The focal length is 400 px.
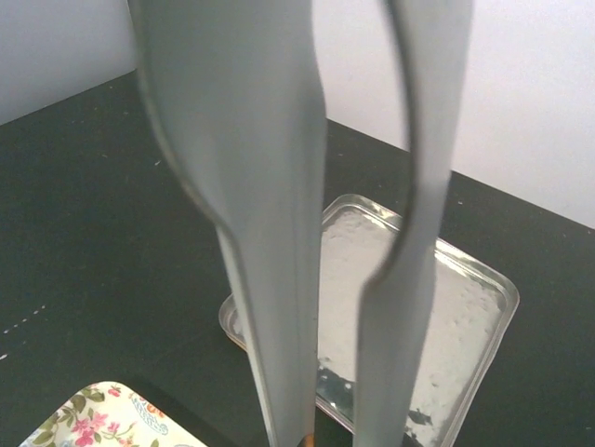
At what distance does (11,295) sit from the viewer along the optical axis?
32.5 cm

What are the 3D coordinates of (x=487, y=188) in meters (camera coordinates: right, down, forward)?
(0.213, -0.039, 0.435)

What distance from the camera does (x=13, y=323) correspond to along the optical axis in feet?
1.009

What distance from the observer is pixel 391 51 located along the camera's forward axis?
433mm

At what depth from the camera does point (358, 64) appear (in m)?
0.471

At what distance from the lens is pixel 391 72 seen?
1.470 ft

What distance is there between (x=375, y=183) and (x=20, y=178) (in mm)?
363

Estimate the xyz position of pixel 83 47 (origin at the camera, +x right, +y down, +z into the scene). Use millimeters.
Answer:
(-304, -250, 592)

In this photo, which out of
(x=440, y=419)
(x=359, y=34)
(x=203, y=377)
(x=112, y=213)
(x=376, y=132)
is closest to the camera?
(x=440, y=419)

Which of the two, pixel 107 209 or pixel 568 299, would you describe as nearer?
pixel 568 299

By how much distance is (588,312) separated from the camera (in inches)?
12.70

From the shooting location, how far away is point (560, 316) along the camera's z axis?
1.046 feet

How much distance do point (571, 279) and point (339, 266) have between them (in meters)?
0.212

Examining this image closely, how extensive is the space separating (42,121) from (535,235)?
568 millimetres

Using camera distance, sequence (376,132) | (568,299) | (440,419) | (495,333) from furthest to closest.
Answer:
(376,132)
(568,299)
(495,333)
(440,419)

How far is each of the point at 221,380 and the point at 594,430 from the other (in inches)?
10.08

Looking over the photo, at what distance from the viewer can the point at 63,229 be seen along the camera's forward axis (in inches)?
14.73

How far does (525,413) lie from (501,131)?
0.916 ft

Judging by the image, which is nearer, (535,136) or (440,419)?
(440,419)

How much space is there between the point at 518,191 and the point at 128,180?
423 millimetres

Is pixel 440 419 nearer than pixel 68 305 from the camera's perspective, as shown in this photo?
Yes

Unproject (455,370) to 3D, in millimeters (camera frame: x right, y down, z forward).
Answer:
(114, 106, 282)

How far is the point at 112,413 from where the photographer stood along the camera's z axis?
0.851 ft
